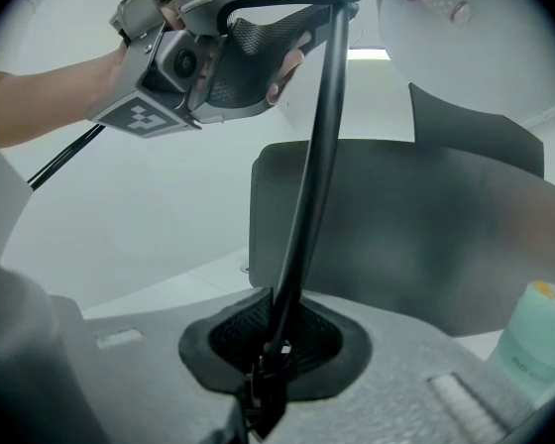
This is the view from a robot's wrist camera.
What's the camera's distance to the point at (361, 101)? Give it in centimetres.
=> 93.0 cm or so.
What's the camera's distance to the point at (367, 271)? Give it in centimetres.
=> 16.0 cm or so.
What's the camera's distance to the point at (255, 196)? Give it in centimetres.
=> 22.3 cm or so.
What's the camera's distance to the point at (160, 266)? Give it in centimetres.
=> 35.8 cm or so.
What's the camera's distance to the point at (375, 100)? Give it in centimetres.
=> 88.0 cm or so.
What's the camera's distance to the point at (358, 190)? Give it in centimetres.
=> 14.7 cm or so.
